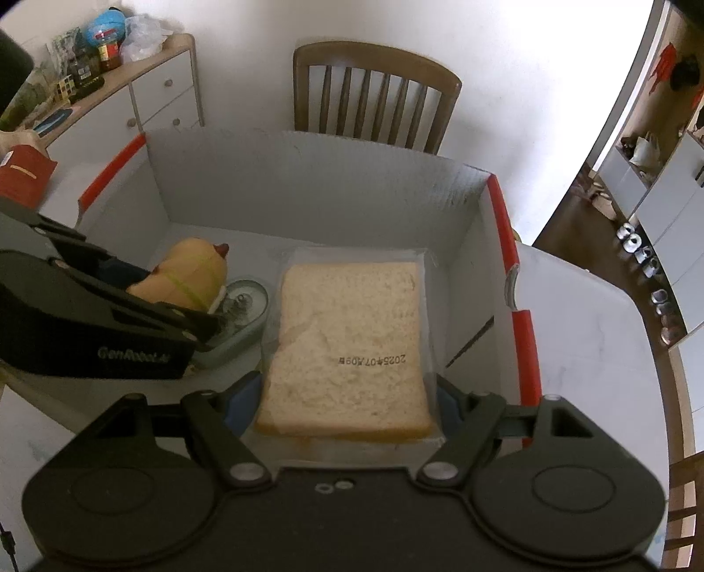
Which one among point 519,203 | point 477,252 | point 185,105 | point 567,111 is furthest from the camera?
point 519,203

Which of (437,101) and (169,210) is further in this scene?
(437,101)

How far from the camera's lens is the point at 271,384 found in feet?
0.427

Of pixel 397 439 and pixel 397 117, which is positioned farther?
pixel 397 117

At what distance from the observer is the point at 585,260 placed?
149.2 centimetres

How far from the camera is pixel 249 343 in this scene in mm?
224

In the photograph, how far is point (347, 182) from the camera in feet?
0.750

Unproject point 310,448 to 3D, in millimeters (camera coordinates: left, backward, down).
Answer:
(14, -119, 58)

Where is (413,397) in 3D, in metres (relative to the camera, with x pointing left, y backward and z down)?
(-0.026, -0.121, 0.038)

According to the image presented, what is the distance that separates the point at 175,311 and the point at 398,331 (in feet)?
0.334

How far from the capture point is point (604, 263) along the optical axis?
4.943ft

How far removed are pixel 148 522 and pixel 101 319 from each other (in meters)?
0.064

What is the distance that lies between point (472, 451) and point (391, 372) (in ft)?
0.224

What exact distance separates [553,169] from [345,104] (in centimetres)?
70.1

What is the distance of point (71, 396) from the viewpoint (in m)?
0.179

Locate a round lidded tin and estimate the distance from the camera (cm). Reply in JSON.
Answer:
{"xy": [244, 308], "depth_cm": 22.8}

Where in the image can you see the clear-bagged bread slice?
(352, 335)

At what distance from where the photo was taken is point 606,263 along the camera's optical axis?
59.40 inches

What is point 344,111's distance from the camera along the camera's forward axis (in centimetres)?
83.9
